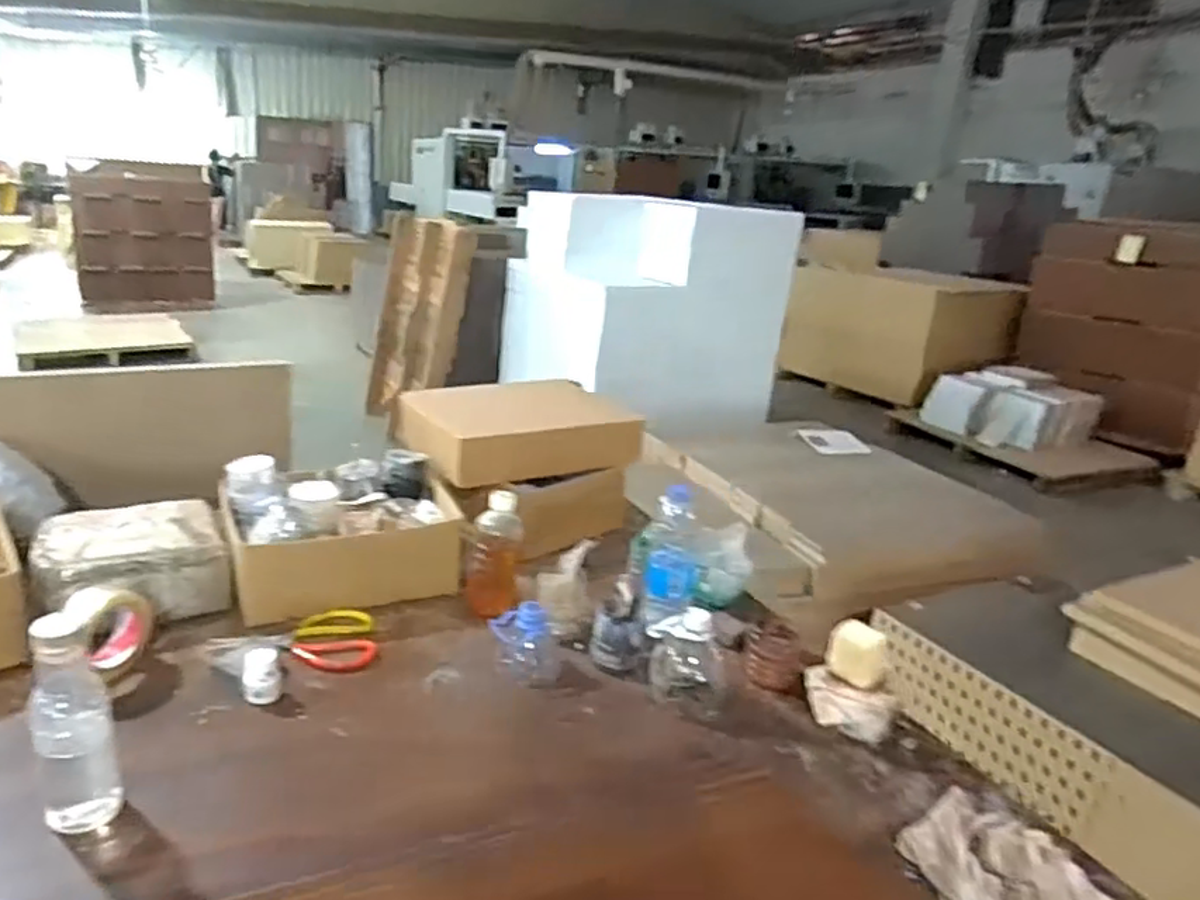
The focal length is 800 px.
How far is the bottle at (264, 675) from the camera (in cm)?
94.5
